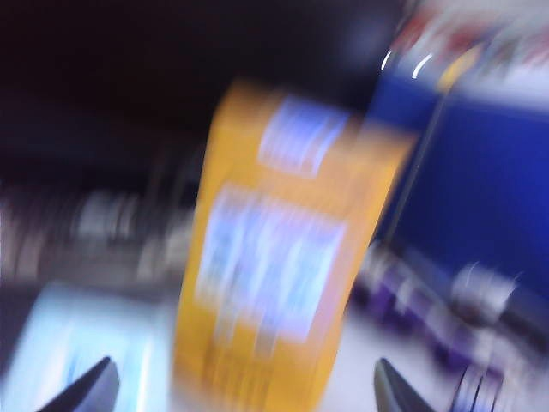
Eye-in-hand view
<question>how far left or right do the fingers have to go to be in line with the yellow paper bag at <283, 249>
Report lengths in centimetres. Number only. Positive means right.</question>
<answer>0.9</answer>
<question>Need depth of the yellow paper bag at <283, 249> from the camera. Report lengths in centimetres. Number only.</question>
<answer>33.4</answer>
